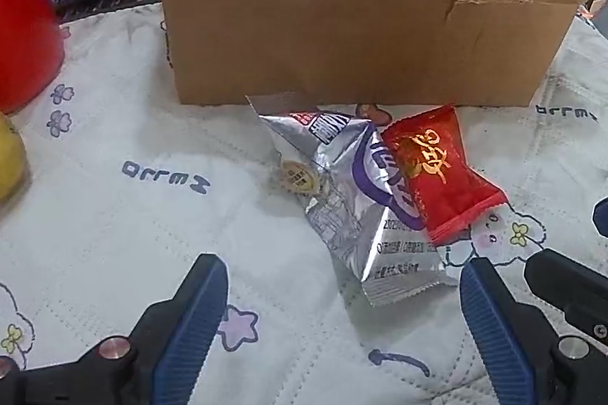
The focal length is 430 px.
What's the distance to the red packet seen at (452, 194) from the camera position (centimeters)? 20.7 cm
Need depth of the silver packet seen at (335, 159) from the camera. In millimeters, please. 188 mm
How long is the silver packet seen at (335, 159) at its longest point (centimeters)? 9.1 cm
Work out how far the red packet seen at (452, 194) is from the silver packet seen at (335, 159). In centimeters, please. 6.3 cm
